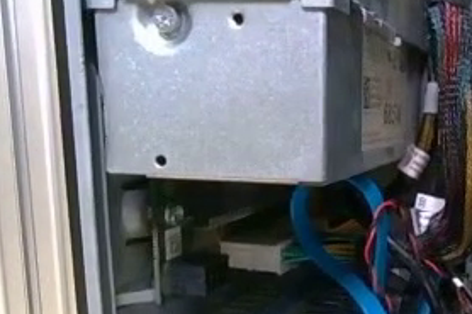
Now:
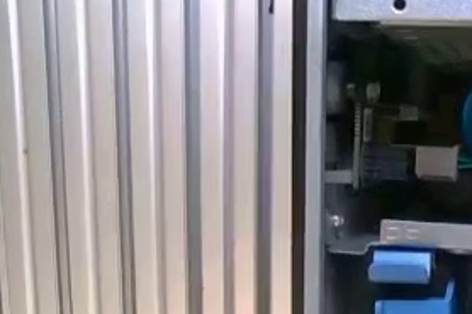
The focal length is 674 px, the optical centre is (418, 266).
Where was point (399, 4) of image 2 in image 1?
[161, 160]
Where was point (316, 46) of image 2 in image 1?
[88, 198]
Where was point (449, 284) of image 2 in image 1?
out of view
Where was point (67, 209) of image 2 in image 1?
out of view
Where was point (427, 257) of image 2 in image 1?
out of view
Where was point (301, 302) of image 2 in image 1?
out of view
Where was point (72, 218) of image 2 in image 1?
out of view
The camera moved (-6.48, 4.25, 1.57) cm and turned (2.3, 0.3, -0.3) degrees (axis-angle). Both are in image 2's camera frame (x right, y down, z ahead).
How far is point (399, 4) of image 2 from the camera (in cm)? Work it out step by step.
In image 1: (161, 160)
Lens distortion: small
Without the rotation = (161, 160) rotated by (-2.3, -0.3, 0.3) degrees = (159, 186)
Parallax in x = 159 - 399 = -240 px
Pixels from centre = 159 - 418 = -259 px
Depth = (focal length · move right - pixels from centre · move ahead) / parallax = (674 · (-6.48) - (-259) · 1.57) / (-240) = (-4367.52 - (-406.63)) / (-240) = -3960.89 / (-240) = 16.5 cm
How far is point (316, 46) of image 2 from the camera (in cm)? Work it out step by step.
In image 1: (88, 198)
Lens distortion: small
Without the rotation = (88, 198) rotated by (-2.3, -0.3, 0.3) degrees = (85, 223)
Parallax in x = 85 - 316 = -231 px
Pixels from centre = 85 - 418 = -333 px
Depth = (focal length · move right - pixels from centre · move ahead) / parallax = (674 · (-6.48) - (-333) · 1.57) / (-231) = (-4367.52 - (-522.81)) / (-231) = -3844.71 / (-231) = 16.6 cm
